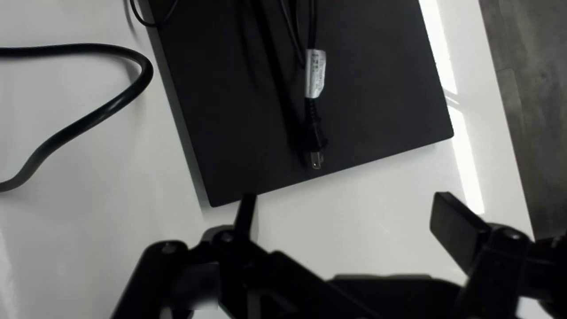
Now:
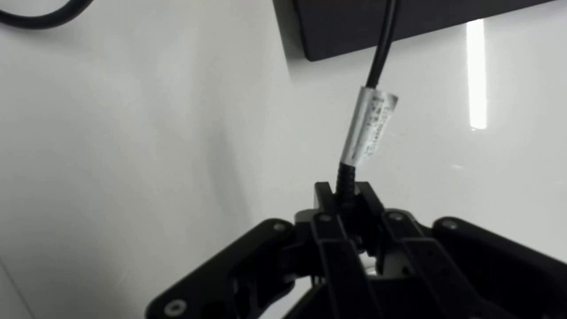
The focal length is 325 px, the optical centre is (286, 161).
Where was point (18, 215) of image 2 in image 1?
out of view
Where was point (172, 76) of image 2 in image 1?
[102, 221]
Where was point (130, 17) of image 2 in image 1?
[71, 177]
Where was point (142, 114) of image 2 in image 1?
[75, 254]
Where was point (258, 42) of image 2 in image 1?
[175, 191]
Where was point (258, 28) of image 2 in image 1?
[174, 180]
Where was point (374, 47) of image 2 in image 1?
[272, 190]
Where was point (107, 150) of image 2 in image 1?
[42, 287]
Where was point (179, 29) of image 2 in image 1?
[110, 184]
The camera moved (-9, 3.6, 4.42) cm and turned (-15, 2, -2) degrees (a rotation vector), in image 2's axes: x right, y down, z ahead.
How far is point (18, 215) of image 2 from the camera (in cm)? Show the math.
In image 1: out of view, so can't triangulate
Estimated depth ≈ 27.1 cm
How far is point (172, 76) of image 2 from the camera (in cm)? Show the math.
In image 1: (102, 221)
Lens distortion: small
Corrected for the turn = (102, 221) rotated by (15, -2, 2) degrees = (88, 129)
Parallax in x = 88 − 172 = -84 px
Pixels from centre = 88 − 286 = -198 px
Depth = (focal length × move right − pixels from centre × move ahead) / parallax = (325 × (-9) − (-198) × 4.42) / (-84) = (-2925 − (-875.16)) / (-84) = -2049.84 / (-84) = 24.4 cm
